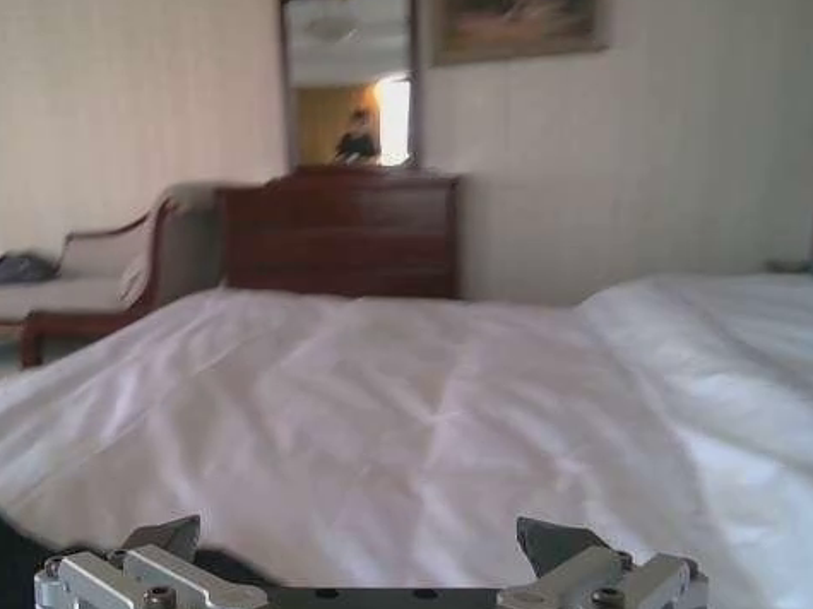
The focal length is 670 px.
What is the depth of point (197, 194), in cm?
307.9
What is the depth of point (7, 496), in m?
0.686
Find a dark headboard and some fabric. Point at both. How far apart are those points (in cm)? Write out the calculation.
Dark headboard: at (356, 233), depth ~ 305.5 cm
Fabric: at (353, 443), depth ~ 78.6 cm
Gap across the image ~ 73.6 cm
Depth gap = 305.5 - 78.6 = 226.9 cm
Straight-line distance = sqrt(gap across the image**2 + depth gap**2) = sqrt(73.6**2 + 226.9**2) = 238.5 cm
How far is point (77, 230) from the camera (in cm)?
394.9
